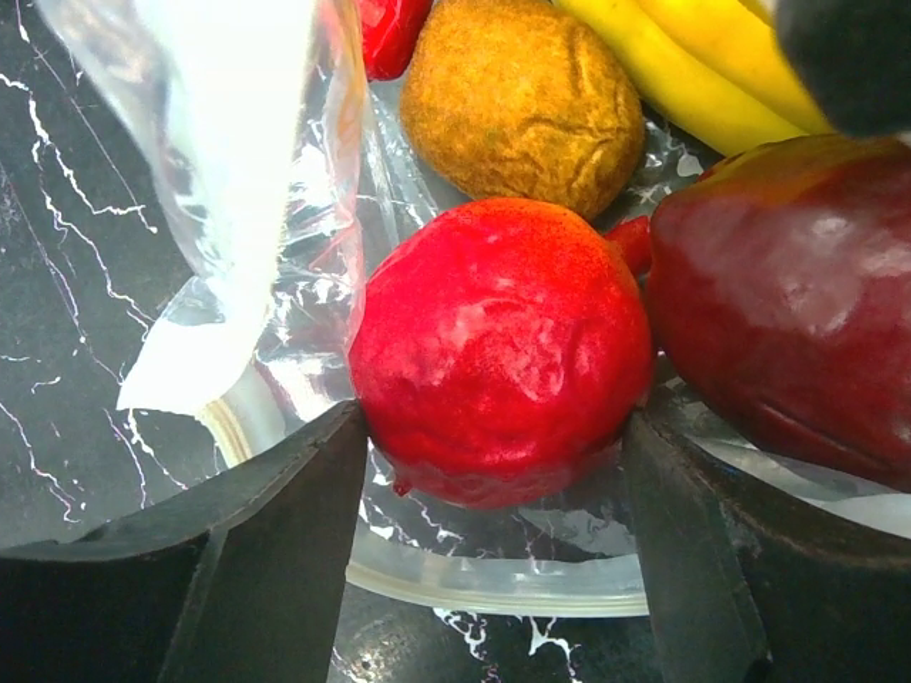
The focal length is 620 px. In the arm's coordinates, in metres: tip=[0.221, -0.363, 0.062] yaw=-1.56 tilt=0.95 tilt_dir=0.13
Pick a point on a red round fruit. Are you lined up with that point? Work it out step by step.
Red round fruit: at (503, 347)
Where the gripper would land if lowered straight down: (492, 420)
Error right in the image ≈ 0.008 m
Error up in the image ≈ 0.015 m
Image right, in the arm's axes = (cos(yaw), sin(yaw)) = (cos(-1.56), sin(-1.56)) = (0.011, -1.000)
Image up, in the arm's axes = (-sin(yaw), cos(yaw)) = (1.000, 0.011)
Move = error right × image right + error up × image up = 0.008 × (0.011, -1.000) + 0.015 × (1.000, 0.011) = (0.015, -0.008) m
Target = tip + move = (0.221, -0.363) + (0.015, -0.008) = (0.236, -0.371) m
Distance to move = √(0.015² + (-0.008)²) = 0.017 m
Lined up (within 0.02 m)? 0.017 < 0.02, so yes
